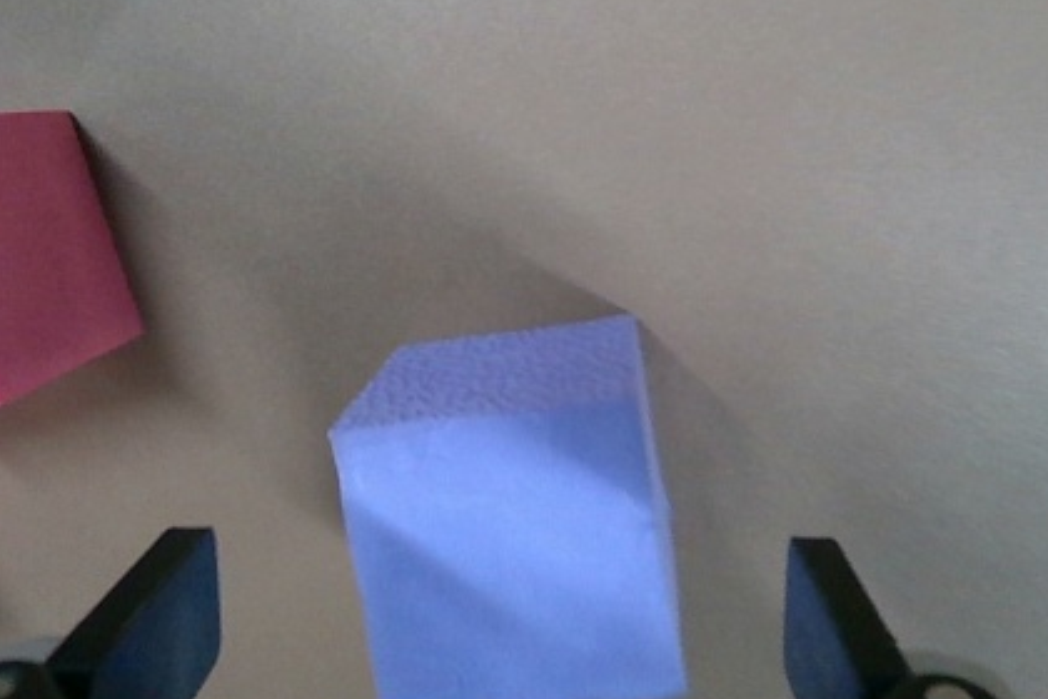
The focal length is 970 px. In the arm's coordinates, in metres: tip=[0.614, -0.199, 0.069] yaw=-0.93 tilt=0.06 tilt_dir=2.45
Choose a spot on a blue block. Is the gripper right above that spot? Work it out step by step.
Blue block: at (502, 498)
Spot straight below the gripper: (514, 546)
Gap right in the picture ≈ -0.002 m
Gap up in the picture ≈ 0.009 m
Picture right, in the arm's axes = (cos(yaw), sin(yaw)) = (cos(-0.93), sin(-0.93)) = (0.598, -0.802)
Picture up, in the arm's axes = (-sin(yaw), cos(yaw)) = (0.802, 0.598)
Move = gap right · picture right + gap up · picture up = -0.002 · (0.598, -0.802) + 0.009 · (0.802, 0.598) = (0.006, 0.007) m
New position = tip + move = (0.614, -0.199) + (0.006, 0.007) = (0.620, -0.192) m
Length of the move = √(0.006² + 0.007²) = 0.009 m
Lined up (within 0.02 m)? 0.009 < 0.02, so yes
